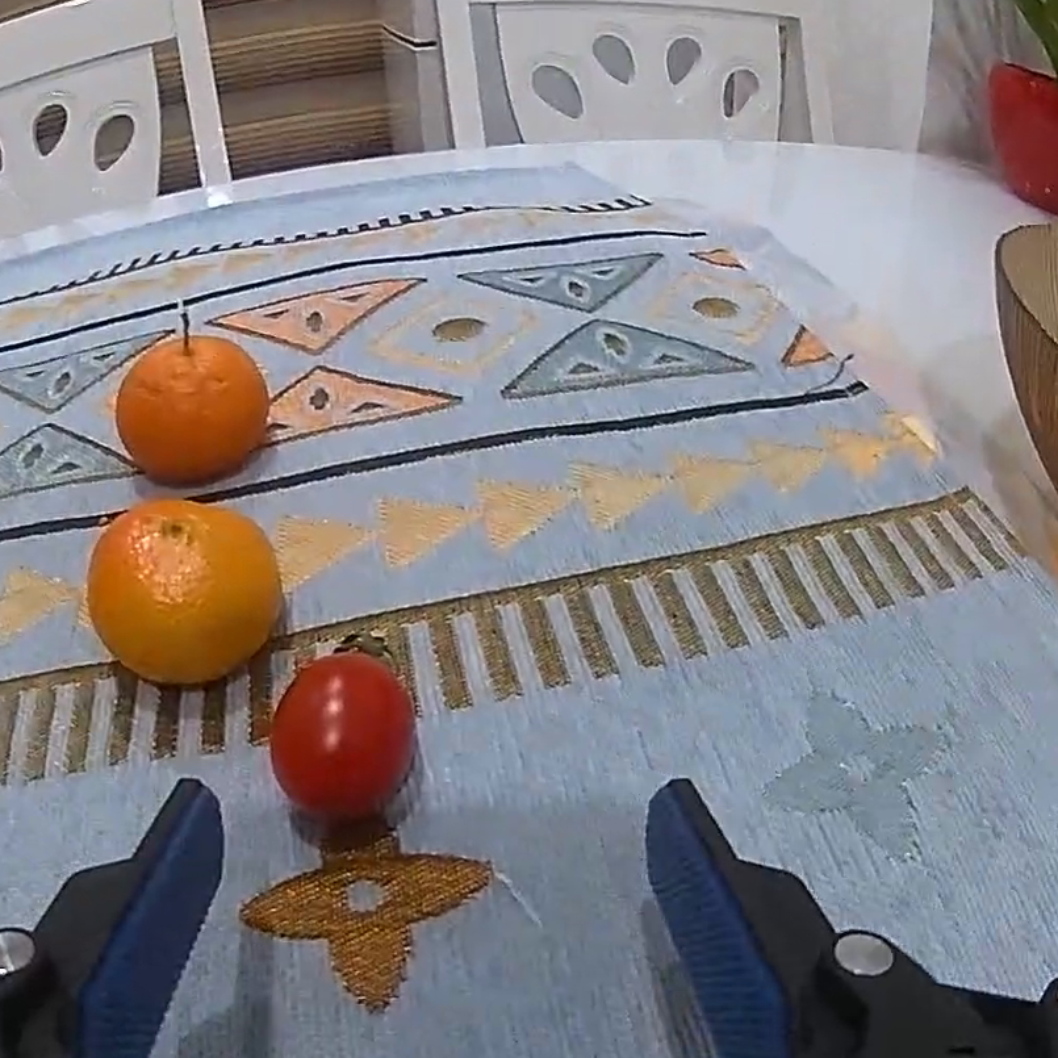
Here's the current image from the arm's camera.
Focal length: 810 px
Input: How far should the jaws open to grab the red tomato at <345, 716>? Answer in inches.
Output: 1.0
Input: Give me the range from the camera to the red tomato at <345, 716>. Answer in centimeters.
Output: 14.3
